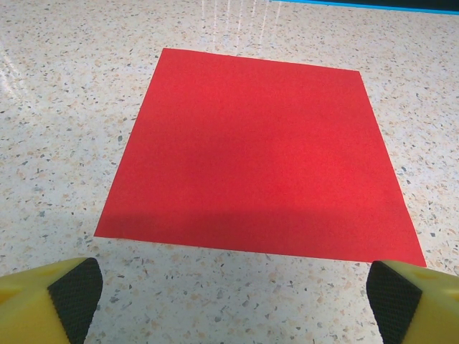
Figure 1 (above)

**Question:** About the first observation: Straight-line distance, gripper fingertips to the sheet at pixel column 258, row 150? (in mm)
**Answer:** 126 mm.

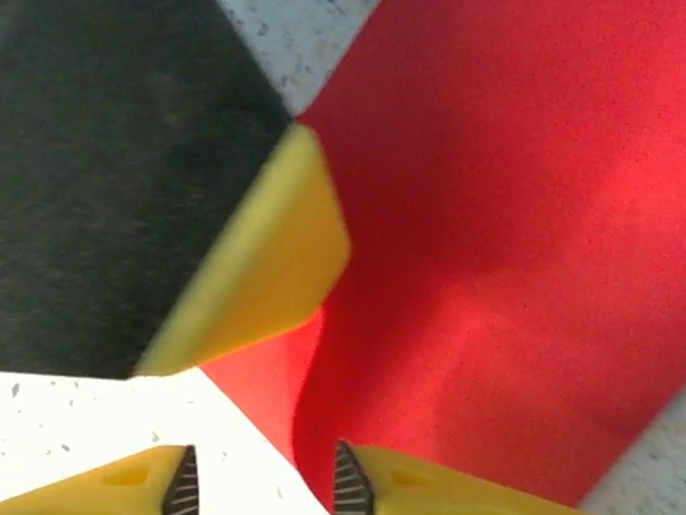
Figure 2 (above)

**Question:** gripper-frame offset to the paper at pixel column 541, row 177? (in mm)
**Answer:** 54 mm to the right, then 31 mm up, then 47 mm forward.

